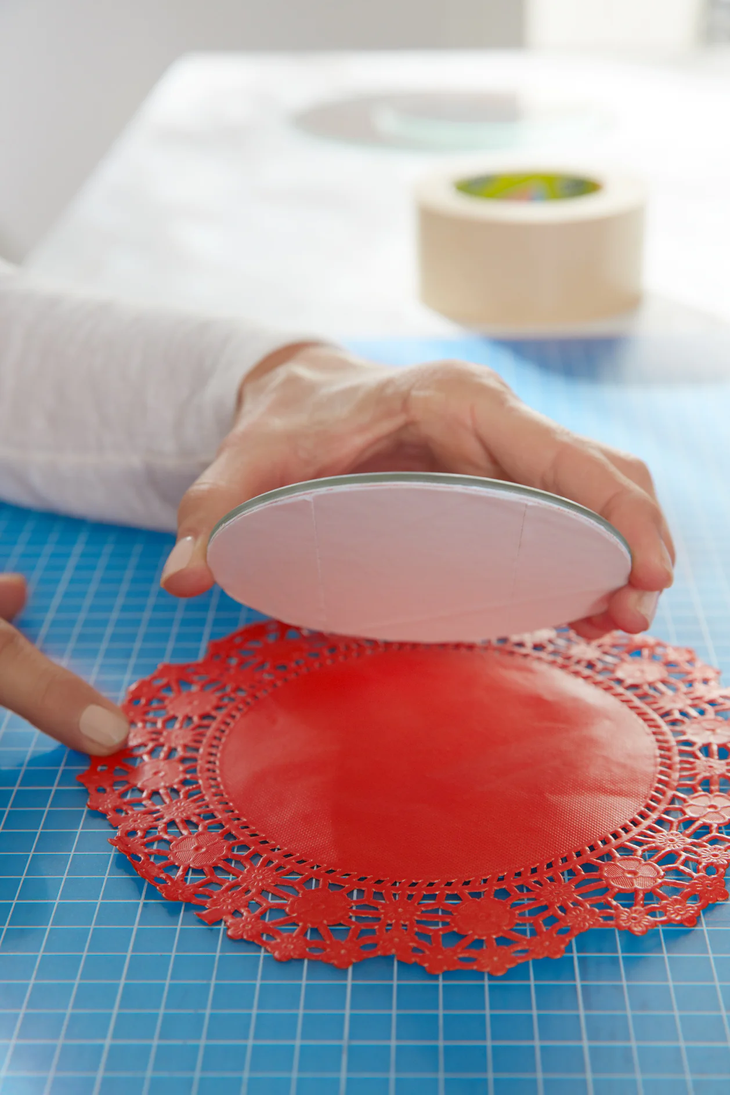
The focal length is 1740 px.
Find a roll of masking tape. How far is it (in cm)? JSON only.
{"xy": [531, 245], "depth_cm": 83.2}
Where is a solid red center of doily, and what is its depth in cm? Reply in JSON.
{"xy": [436, 762], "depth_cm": 54.0}
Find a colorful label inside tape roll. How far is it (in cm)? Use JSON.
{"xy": [527, 187], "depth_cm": 90.2}
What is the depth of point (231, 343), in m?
0.660
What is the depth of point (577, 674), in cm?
57.7
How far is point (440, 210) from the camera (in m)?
0.847
